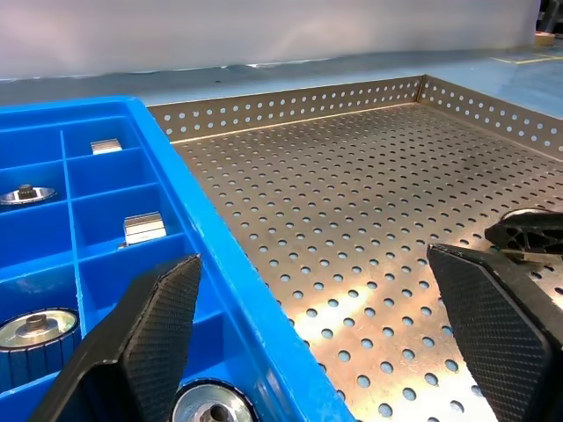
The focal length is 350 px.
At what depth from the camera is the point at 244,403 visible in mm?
124

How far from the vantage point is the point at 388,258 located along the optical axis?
24.3 cm

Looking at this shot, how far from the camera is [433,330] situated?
0.649ft

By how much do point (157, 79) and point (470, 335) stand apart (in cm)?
53.8

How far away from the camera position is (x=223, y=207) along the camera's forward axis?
27.8 centimetres

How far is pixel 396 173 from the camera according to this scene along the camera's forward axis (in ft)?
1.113

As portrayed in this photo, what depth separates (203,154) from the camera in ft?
1.134

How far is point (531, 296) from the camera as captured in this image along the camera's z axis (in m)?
0.068

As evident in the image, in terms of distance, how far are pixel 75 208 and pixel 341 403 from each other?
18.1 cm

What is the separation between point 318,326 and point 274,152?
0.208 meters

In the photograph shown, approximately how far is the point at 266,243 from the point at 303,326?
72mm

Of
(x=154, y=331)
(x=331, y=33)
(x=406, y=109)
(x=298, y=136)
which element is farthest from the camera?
(x=331, y=33)

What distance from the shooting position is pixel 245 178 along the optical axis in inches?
12.45

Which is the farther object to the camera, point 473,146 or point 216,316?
point 473,146

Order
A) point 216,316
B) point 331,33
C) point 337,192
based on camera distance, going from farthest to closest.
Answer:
1. point 331,33
2. point 337,192
3. point 216,316

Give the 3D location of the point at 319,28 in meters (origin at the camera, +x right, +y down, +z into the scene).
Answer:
(0.070, -0.348, 0.655)

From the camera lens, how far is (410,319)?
0.669 feet

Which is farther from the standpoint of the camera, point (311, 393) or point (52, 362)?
point (52, 362)

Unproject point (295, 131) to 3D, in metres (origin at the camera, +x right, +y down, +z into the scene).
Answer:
(0.015, -0.094, 0.407)

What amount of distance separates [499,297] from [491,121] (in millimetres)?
457

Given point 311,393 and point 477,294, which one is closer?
point 477,294

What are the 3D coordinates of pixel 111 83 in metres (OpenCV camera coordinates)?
(-0.239, -0.180, 0.483)

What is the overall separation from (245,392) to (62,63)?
21.29 inches
